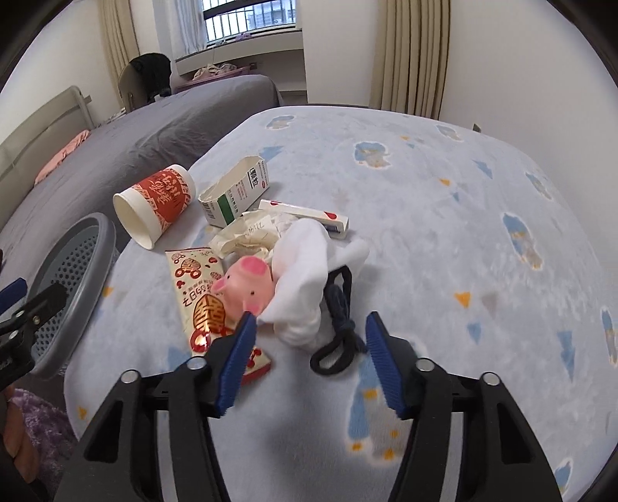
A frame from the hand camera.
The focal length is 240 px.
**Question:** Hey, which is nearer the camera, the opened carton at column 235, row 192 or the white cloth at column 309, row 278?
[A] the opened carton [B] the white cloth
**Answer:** B

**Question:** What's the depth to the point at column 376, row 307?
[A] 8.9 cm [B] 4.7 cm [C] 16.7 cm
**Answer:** C

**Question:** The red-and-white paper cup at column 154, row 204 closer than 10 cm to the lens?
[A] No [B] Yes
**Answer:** A

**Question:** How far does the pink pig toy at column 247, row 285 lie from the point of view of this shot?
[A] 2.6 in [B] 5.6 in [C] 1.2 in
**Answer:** B

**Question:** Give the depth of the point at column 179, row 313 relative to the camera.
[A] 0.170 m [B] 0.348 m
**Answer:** A

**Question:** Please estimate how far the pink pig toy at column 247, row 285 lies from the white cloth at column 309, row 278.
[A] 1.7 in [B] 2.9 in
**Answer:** A

